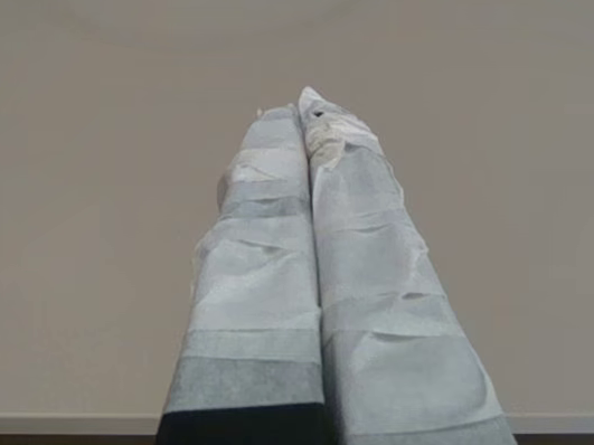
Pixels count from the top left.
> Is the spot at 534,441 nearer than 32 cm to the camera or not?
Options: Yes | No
Yes
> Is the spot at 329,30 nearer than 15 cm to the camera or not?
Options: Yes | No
No
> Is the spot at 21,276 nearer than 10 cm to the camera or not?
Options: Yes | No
No
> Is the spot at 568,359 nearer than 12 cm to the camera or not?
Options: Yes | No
No
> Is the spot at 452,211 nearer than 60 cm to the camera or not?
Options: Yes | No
Yes
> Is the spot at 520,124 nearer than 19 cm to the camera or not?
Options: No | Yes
No
